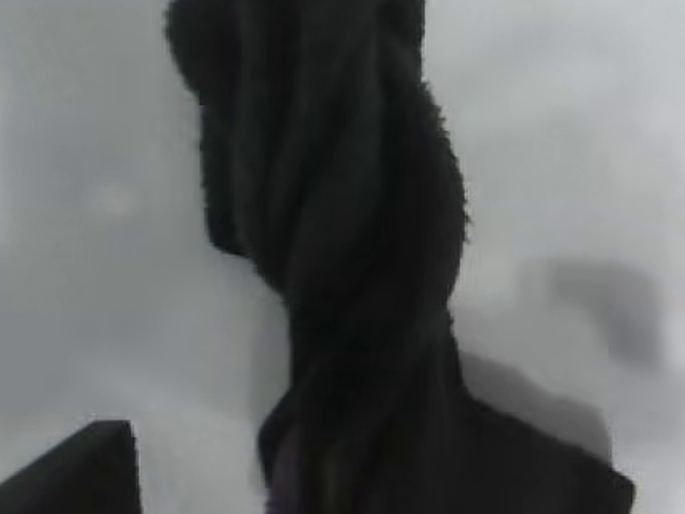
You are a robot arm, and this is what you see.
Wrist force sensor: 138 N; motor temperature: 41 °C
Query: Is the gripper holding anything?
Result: It's too dark and blurry to tell whether the gripper is holding anything.
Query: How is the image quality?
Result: Blurry, dim and low in detail.
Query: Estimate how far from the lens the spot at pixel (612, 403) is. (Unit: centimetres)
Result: Approximately 13.9 cm.
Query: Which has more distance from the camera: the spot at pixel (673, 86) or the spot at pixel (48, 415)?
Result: The spot at pixel (48, 415).
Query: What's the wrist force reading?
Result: The wrist force sensor reads 138 N.
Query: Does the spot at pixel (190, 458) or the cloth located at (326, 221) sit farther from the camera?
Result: The spot at pixel (190, 458).
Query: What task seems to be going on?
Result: It seems to involve handling something made of fabric, but the exact task isn't clear.
